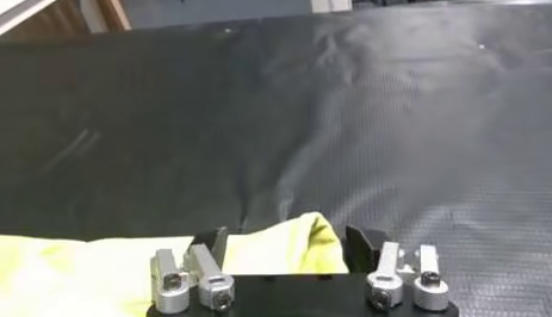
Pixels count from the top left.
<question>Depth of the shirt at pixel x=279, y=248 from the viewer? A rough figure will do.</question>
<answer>25 centimeters</answer>
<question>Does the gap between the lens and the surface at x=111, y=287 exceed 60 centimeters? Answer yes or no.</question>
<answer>No</answer>
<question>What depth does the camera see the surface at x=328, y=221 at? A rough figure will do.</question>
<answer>25 centimeters</answer>
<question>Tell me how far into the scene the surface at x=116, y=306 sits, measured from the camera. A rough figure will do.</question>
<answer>25 centimeters</answer>
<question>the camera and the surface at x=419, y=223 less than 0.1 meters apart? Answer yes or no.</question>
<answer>No</answer>
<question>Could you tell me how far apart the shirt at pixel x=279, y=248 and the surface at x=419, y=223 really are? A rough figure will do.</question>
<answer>9 centimeters</answer>
